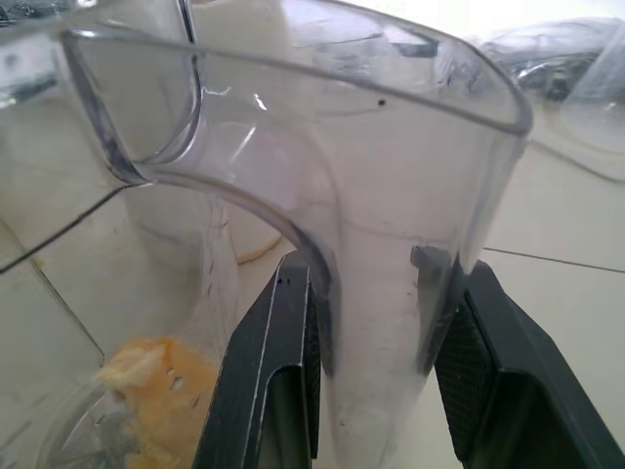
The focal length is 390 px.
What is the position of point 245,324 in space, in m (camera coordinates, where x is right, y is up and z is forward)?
(-0.011, -0.016, 0.066)

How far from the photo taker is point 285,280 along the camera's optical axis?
0.244 ft

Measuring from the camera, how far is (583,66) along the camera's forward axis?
378 mm

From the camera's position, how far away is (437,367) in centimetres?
7.7

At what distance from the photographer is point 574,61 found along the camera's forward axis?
0.378 metres

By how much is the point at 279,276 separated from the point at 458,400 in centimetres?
4.0

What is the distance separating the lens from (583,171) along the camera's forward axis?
0.321m

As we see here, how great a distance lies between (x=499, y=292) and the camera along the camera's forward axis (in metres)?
0.072

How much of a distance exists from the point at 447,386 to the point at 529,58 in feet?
1.614

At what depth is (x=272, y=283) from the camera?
7.3cm

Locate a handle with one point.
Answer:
(410, 254)

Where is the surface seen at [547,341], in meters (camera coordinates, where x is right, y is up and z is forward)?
(0.041, -0.018, 0.065)

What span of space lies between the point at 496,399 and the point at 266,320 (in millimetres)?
40

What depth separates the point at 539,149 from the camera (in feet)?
1.113
